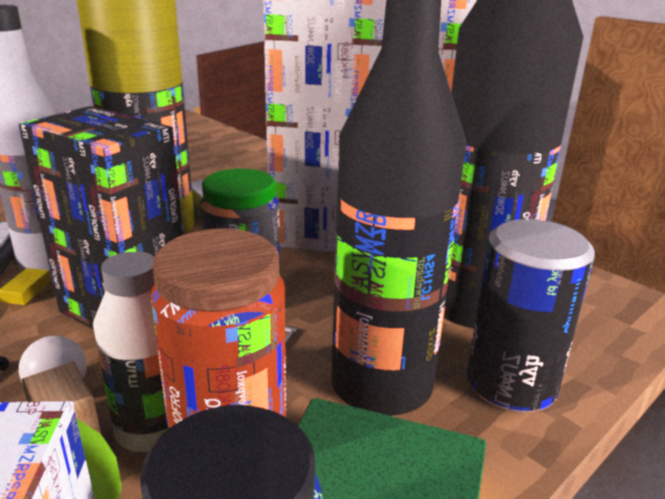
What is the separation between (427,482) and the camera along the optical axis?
33.8 cm

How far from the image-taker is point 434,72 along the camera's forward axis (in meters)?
0.337

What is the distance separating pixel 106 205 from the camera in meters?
0.424

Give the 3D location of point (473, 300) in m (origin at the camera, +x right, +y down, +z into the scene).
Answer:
(0.116, 0.042, 0.506)

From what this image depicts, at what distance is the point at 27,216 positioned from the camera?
0.554 meters

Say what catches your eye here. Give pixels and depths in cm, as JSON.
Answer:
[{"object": "can", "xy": [528, 313], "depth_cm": 38.8}, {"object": "box", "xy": [100, 196], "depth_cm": 42.4}]

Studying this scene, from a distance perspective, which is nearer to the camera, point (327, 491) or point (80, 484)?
point (80, 484)

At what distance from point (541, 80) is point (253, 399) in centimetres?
28.6

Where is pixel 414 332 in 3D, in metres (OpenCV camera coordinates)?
(0.052, 0.053, 0.393)

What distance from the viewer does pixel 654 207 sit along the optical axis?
1.514 m

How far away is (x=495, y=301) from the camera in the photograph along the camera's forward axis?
40.1 cm

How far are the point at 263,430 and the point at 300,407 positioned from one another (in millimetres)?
205

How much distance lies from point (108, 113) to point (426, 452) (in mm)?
338

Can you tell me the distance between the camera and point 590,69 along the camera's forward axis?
152.1 cm

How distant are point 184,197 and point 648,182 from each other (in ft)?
4.167

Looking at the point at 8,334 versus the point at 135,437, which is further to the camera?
the point at 8,334

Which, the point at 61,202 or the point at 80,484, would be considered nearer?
the point at 80,484

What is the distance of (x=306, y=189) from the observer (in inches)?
23.72
